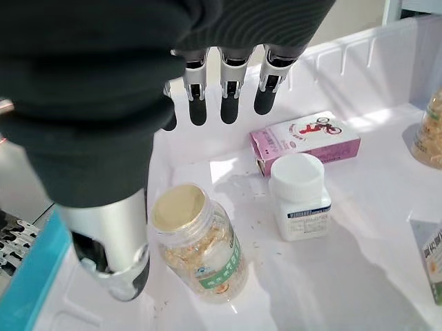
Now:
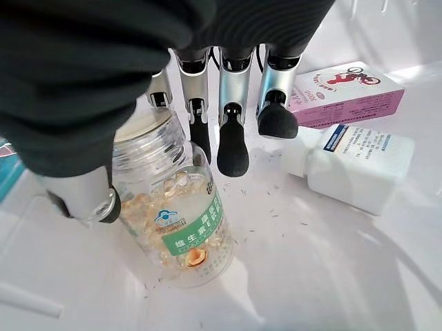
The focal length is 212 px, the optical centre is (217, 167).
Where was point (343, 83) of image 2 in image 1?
[312, 133]
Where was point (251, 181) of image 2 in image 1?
[239, 216]
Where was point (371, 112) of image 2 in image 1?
[335, 156]
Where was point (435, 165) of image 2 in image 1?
[383, 201]
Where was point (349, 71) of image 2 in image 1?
[317, 121]
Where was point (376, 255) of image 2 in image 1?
[332, 278]
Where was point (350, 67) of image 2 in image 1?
[319, 117]
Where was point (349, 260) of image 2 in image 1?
[311, 282]
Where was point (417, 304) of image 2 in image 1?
[359, 316]
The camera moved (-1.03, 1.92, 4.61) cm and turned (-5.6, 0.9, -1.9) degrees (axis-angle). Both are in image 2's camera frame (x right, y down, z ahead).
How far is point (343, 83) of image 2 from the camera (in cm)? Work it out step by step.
Match in image 1: (312, 133)
Lens distortion: small
With the camera's turn undone = (312, 133) rotated by (5.6, -0.9, 1.9) degrees = (311, 115)
Shift in x = 311 − 343 = -32 px
Pixels from centre = 311 − 217 = 94 px
Depth = (focal length × move right − pixels from centre × move ahead) / shift = (212 × (-1.03) − 94 × 4.61) / (-32) = (-218.36 − 433.34) / (-32) = -651.7 / (-32) = 20.4 cm
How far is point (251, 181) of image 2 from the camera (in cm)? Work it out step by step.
Match in image 1: (239, 216)
Lens distortion: small
With the camera's turn undone = (239, 216) rotated by (5.6, -0.9, 1.9) degrees = (234, 195)
Shift in x = 234 − 251 = -17 px
Pixels from centre = 234 − 217 = 17 px
Depth = (focal length × move right − pixels from centre × move ahead) / shift = (212 × (-1.03) − 17 × 4.61) / (-17) = (-218.36 − 78.37) / (-17) = -296.73 / (-17) = 17.5 cm
